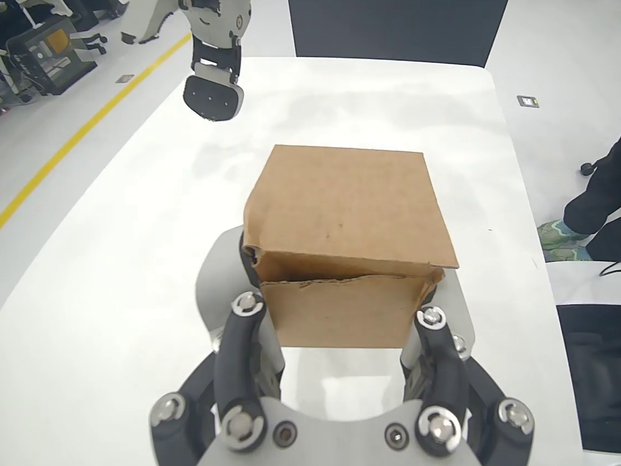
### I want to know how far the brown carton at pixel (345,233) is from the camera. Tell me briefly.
The camera sees the brown carton at pixel (345,233) at a depth of 3.9 in.

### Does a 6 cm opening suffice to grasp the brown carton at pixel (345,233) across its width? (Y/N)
N

